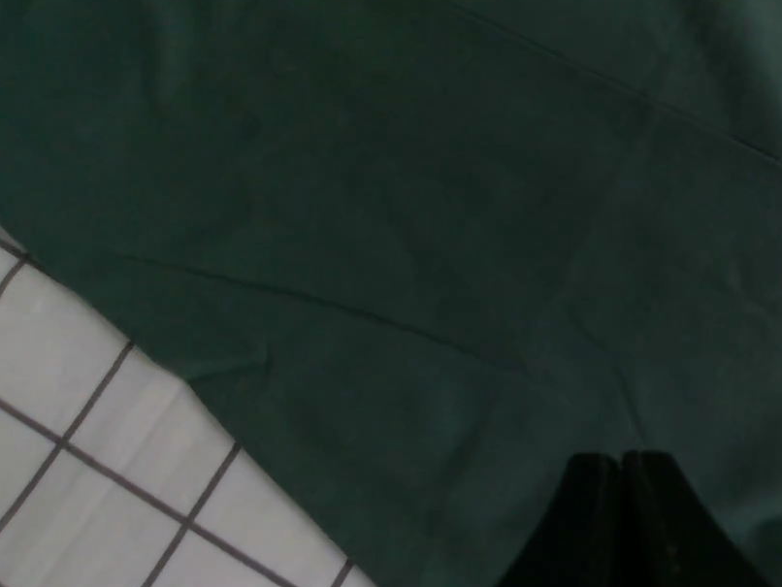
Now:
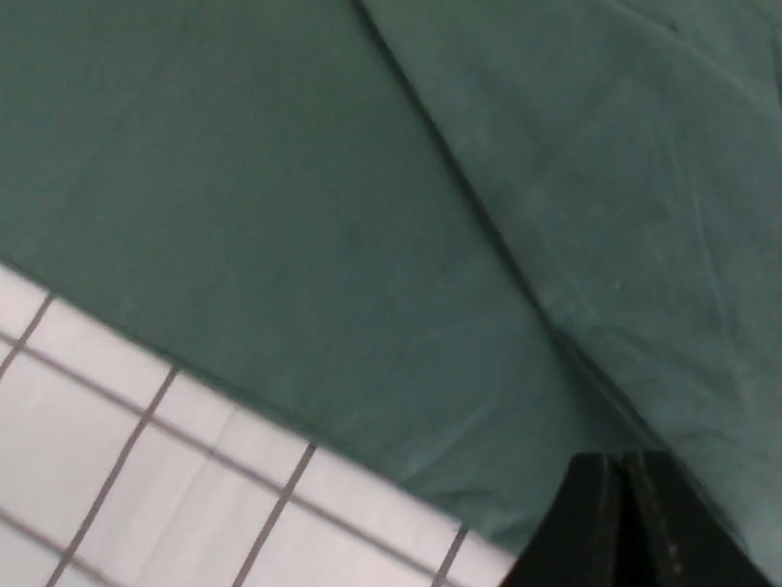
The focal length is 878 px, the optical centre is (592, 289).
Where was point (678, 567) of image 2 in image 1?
on the gripper
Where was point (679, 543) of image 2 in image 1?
on the gripper
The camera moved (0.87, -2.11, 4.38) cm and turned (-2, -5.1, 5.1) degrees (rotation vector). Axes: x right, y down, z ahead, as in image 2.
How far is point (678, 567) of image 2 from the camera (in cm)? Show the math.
Same point in image 1: it moves with the camera, so can't triangulate
Estimated depth ≈ 8.5 cm
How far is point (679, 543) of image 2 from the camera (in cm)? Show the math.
Same point in image 1: it moves with the camera, so can't triangulate
Estimated depth ≈ 8.9 cm
